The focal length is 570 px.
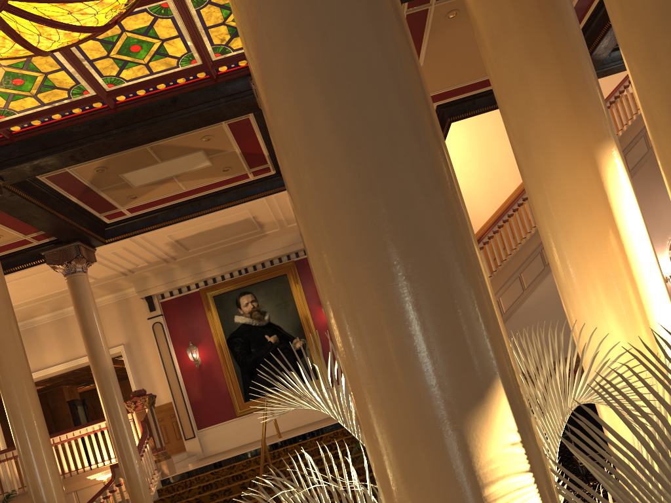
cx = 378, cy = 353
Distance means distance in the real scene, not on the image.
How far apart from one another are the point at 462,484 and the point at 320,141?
69cm

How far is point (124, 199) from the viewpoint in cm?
942

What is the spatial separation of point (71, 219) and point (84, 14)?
4.91 meters

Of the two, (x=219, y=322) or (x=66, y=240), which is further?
(x=219, y=322)

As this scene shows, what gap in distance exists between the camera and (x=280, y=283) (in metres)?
14.8

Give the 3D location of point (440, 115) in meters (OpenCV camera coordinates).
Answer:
(0.99, -4.15, 9.94)

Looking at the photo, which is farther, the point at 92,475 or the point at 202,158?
the point at 92,475

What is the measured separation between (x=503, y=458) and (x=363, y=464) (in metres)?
8.72

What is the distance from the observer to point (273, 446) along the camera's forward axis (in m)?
10.8

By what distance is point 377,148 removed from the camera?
1057mm

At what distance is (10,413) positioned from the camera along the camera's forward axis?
648cm

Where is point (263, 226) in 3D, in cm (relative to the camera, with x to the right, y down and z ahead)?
(-278, -296, 1332)

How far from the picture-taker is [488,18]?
204 cm

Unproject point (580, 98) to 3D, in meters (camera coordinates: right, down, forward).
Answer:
(0.67, -0.87, 1.94)

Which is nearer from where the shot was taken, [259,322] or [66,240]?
[66,240]

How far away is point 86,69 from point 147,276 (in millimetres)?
8763

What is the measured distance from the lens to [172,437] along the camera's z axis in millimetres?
14702

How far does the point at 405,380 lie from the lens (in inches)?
41.3

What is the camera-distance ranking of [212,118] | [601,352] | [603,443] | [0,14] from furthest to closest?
[212,118]
[0,14]
[601,352]
[603,443]

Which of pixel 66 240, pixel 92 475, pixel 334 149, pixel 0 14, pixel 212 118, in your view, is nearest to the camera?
pixel 334 149

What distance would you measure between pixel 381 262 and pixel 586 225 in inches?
45.7

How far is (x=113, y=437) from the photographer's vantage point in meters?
9.63

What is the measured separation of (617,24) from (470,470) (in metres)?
1.08
